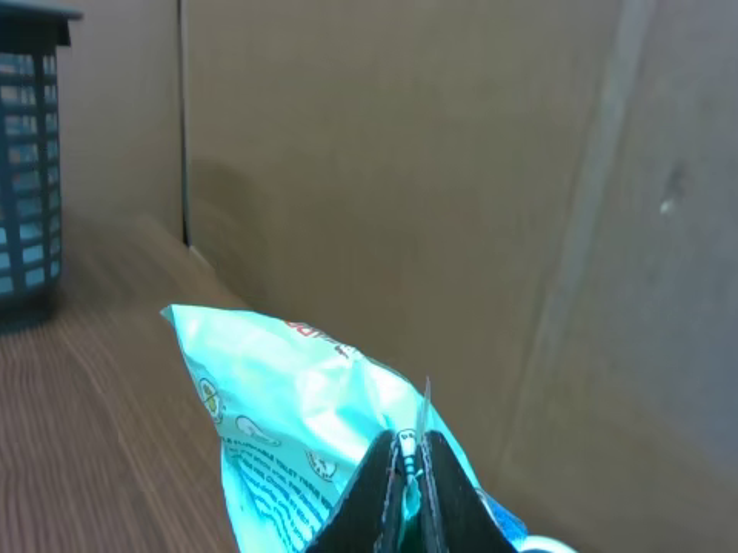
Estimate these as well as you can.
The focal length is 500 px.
[INFO] distance camera to the surface at x=291, y=404: 12.5 cm.
[INFO] the surface at x=528, y=380 depth: 28.3 cm.
[INFO] depth at the surface at x=732, y=401: 19.7 cm.
[INFO] the surface at x=19, y=297 or the surface at x=357, y=192 in front: The surface at x=357, y=192.
[INFO] distance from camera to the surface at x=691, y=86: 19.4 cm.
[INFO] depth to the surface at x=113, y=447: 36.3 cm.
[INFO] the surface at x=291, y=404 to the surface at x=19, y=297 straight line: 46.7 cm.
[INFO] 3D dist the surface at x=691, y=86 to the surface at x=357, y=192: 24.7 cm.
